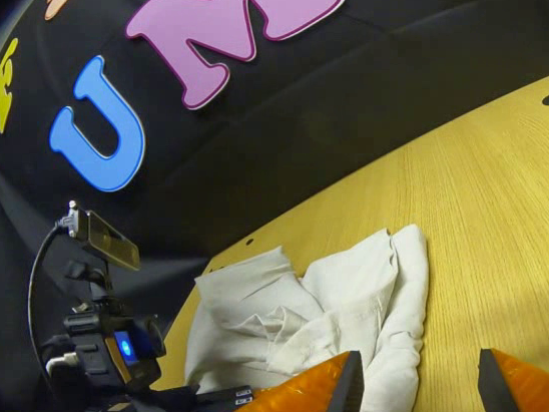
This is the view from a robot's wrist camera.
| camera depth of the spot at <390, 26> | 46.5 cm |
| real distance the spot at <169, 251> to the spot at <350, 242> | 65.4 cm |
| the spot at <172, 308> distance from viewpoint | 95.9 cm |
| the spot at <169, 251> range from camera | 93.0 cm |
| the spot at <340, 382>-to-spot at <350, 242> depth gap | 33.7 cm |
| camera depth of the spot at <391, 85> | 53.8 cm |
